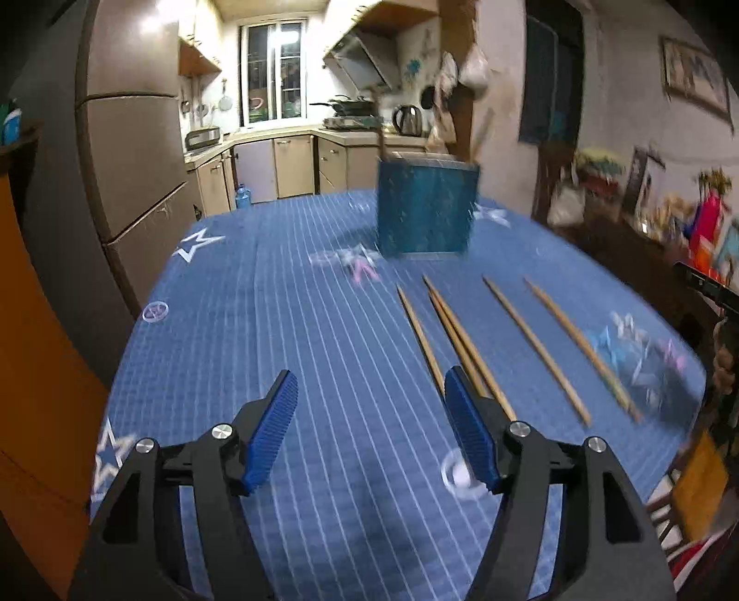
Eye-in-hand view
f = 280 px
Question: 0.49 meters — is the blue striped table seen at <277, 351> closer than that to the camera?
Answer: yes

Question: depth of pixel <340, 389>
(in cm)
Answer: 22.7

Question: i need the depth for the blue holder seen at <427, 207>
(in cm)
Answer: 35.8

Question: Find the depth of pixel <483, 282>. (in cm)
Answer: 35.7

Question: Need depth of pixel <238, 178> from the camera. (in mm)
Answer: 2414

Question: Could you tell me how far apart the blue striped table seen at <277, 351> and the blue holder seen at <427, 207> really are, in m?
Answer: 0.258

